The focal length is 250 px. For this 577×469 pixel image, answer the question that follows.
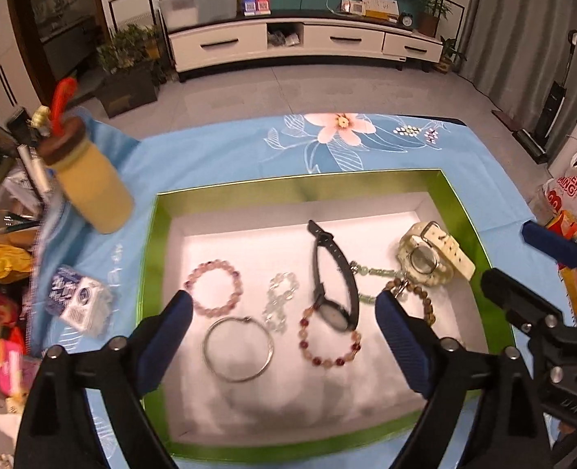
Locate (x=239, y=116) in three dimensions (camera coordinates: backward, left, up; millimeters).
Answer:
(-1133, 242, 586)

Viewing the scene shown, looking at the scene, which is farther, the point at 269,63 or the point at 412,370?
the point at 269,63

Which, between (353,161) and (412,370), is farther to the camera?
(353,161)

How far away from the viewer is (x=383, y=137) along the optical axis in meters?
0.355

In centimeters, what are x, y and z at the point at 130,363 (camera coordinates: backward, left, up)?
(-6.2, 5.1, -4.3)

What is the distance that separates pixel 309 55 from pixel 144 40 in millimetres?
1139

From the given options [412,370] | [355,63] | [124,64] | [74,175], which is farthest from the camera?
[355,63]

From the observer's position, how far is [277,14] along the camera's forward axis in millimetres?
1125

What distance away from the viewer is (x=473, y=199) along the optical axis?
11.56 inches

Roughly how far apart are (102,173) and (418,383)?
30.9 cm

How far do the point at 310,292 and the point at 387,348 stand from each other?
0.091 metres

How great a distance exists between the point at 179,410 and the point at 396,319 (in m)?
0.185

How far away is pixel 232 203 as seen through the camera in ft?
0.714

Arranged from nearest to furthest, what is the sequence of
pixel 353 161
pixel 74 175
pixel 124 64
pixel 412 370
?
pixel 412 370
pixel 74 175
pixel 353 161
pixel 124 64

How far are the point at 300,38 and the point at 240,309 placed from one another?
5.645ft

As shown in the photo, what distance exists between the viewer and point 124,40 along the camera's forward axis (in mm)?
966

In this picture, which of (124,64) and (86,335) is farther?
(124,64)

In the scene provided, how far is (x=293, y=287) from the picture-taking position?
22.8 cm

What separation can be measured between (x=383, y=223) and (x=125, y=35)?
1.809 meters

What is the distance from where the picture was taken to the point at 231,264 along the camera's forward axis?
9.40 inches

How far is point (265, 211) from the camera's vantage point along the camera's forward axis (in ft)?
0.768

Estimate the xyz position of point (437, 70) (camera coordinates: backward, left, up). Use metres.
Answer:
(-1.661, -1.417, 1.508)

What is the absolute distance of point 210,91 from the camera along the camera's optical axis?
126.8 cm
